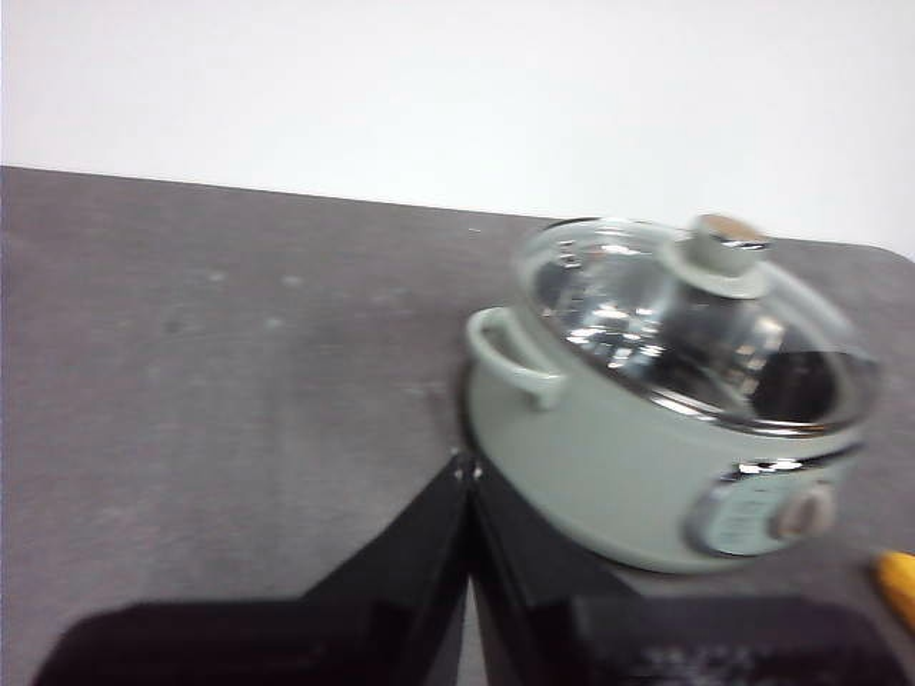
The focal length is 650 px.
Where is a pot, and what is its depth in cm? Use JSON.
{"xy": [672, 396], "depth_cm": 33.2}
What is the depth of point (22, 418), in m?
0.408
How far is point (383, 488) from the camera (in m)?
0.425
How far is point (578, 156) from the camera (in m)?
0.836
